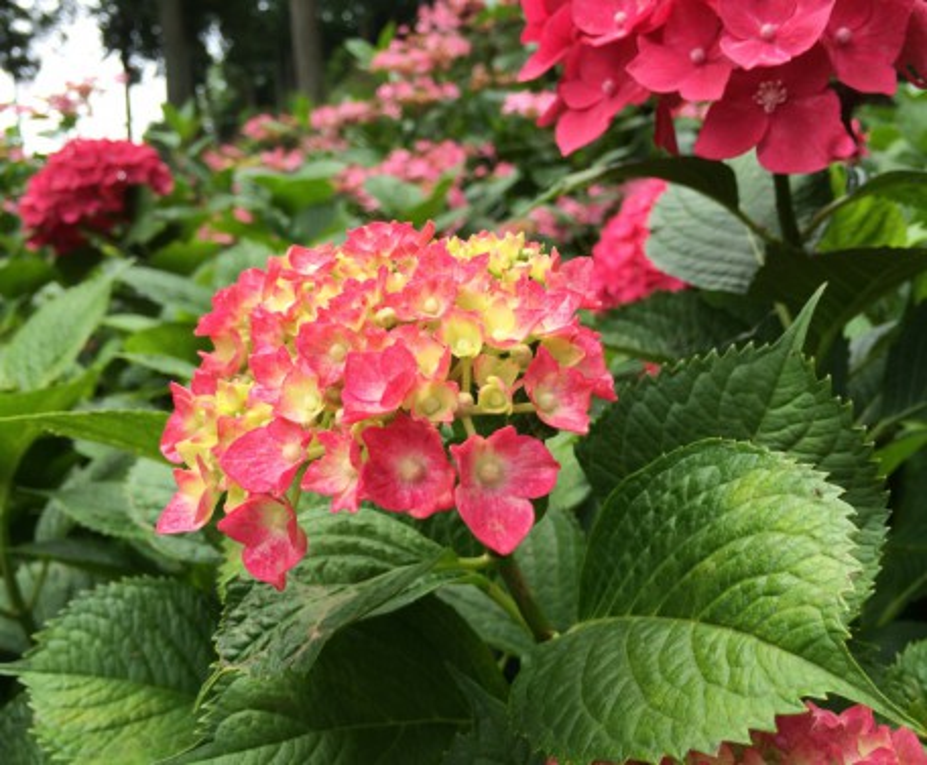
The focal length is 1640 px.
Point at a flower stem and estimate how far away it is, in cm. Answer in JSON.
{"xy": [525, 599], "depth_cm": 47.6}
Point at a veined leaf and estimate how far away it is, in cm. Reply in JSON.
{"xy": [745, 416], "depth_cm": 45.3}
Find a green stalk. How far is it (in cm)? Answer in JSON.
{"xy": [785, 210], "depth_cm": 58.3}
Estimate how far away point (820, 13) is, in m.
0.514
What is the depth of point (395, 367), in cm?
41.3
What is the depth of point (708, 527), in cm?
41.4
